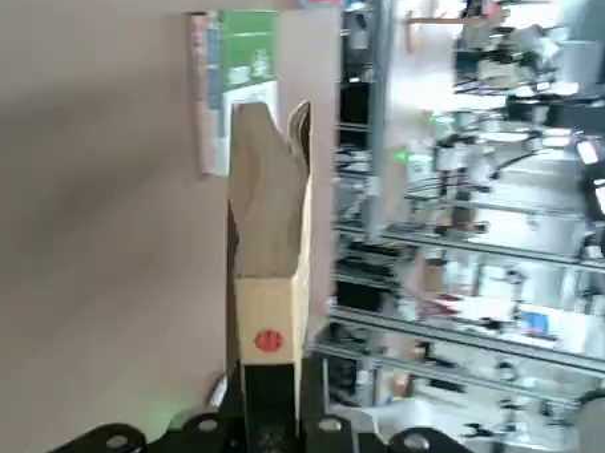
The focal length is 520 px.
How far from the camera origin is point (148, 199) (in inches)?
26.81

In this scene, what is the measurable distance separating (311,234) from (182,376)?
58.3 centimetres

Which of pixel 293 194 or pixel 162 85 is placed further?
pixel 162 85

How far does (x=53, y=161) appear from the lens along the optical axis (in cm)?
52.6

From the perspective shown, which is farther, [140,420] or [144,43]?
[140,420]

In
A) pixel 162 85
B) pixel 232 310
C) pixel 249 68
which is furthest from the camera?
pixel 249 68

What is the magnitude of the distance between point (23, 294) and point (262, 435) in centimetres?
48.3

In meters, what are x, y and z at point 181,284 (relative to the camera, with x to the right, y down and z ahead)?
(-0.184, 0.089, 0.790)

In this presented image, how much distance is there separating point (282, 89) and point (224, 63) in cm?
31.5

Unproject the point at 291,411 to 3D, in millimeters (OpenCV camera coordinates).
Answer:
(-2, 39, 111)

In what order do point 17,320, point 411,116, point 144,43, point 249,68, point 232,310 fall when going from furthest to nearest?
point 411,116, point 249,68, point 144,43, point 17,320, point 232,310

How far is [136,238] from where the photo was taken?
0.669 metres

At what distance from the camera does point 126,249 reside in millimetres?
655

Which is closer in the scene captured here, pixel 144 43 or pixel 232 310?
pixel 232 310

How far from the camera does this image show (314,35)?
3.785 ft

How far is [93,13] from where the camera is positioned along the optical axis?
0.545 metres

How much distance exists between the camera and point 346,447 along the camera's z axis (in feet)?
0.335

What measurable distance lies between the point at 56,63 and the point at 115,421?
1.491 feet

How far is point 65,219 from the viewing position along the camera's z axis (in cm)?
55.3

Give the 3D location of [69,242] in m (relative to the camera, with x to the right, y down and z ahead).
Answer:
(-0.252, 0.017, 0.562)

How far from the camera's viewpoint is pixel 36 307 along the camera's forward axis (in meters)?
0.532

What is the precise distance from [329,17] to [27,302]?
97.0 centimetres

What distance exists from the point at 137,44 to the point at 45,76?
0.147 meters
